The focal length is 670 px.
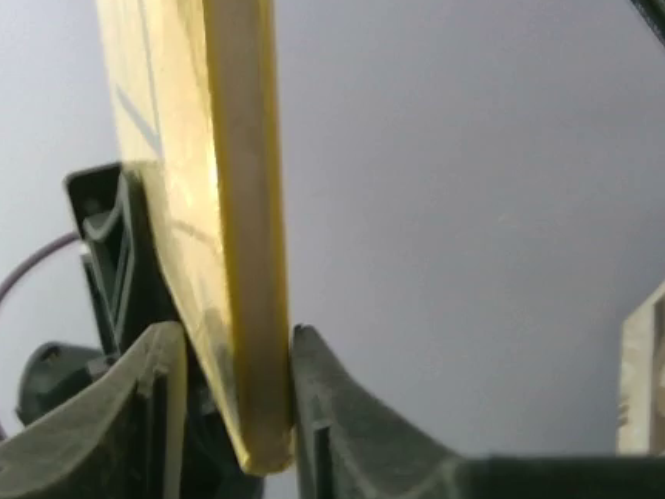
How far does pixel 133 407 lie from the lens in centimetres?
9.3

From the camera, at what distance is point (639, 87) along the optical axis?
0.612 meters

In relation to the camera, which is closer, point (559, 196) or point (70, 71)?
point (559, 196)

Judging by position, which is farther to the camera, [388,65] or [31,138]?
[31,138]

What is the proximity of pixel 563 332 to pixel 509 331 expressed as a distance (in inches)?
1.93

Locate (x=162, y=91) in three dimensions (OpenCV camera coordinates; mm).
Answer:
(-39, -36, 151)

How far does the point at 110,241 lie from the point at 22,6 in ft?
1.733

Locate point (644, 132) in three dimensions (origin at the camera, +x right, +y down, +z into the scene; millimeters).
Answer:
(272, -103, 618)

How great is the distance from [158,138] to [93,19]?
591 mm

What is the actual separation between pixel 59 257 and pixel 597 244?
567 mm

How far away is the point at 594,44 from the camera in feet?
2.001

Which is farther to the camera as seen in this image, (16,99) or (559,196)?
(16,99)

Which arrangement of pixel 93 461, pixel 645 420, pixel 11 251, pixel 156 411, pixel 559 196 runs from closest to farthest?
1. pixel 93 461
2. pixel 156 411
3. pixel 645 420
4. pixel 559 196
5. pixel 11 251

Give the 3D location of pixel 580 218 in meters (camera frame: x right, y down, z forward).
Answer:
(0.226, -0.028, 0.641)

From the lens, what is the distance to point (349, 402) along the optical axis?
96mm

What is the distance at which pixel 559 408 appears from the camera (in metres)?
0.680

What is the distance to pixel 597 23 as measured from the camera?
0.607 m

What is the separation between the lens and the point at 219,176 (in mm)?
113

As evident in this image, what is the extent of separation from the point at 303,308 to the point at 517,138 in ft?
0.876

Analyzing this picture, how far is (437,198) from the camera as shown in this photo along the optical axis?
0.657 meters

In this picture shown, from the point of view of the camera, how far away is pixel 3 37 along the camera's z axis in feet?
2.312

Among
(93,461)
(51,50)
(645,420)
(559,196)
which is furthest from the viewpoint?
(51,50)

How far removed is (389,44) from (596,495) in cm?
63.9
